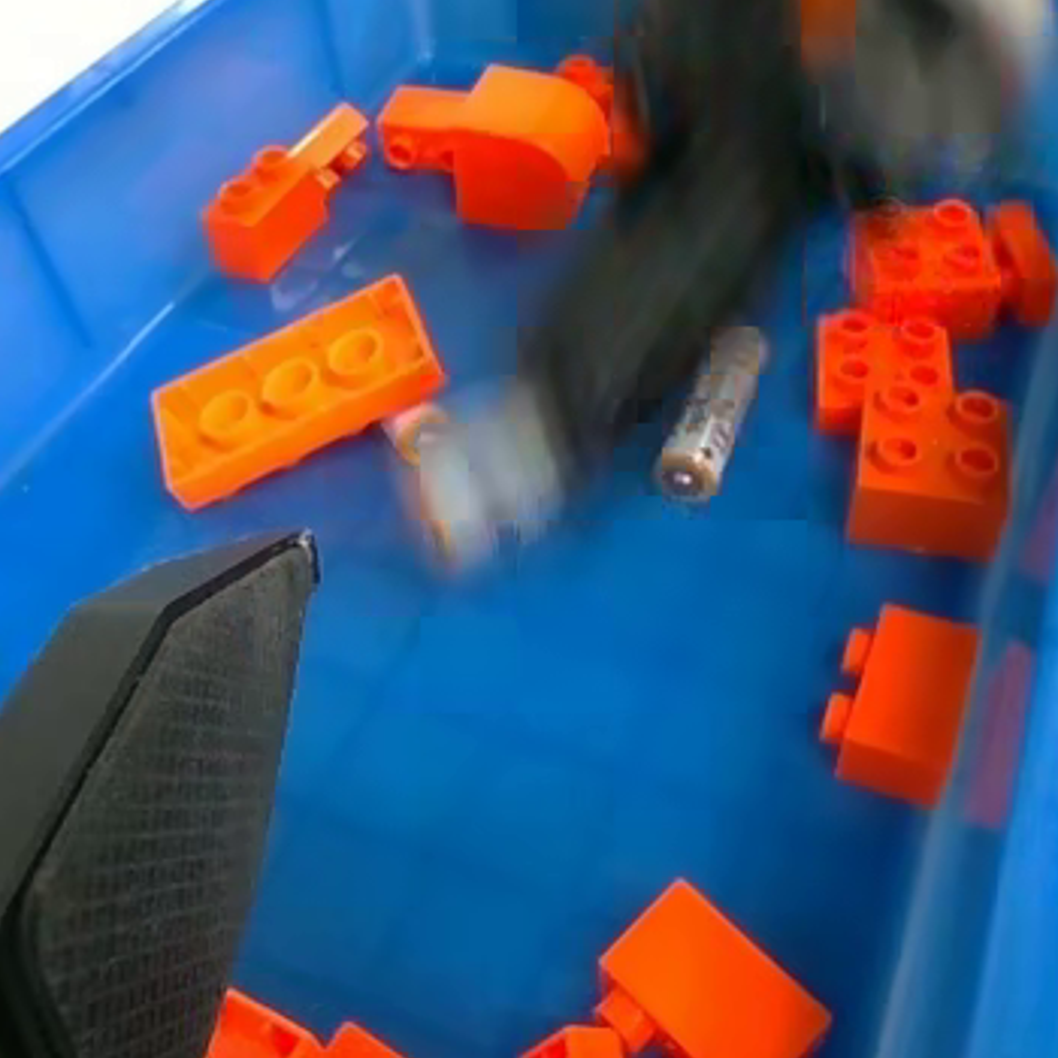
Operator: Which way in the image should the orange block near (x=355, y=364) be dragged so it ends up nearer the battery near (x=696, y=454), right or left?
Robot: right
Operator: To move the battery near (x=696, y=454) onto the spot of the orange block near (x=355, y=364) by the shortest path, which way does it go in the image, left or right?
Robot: left
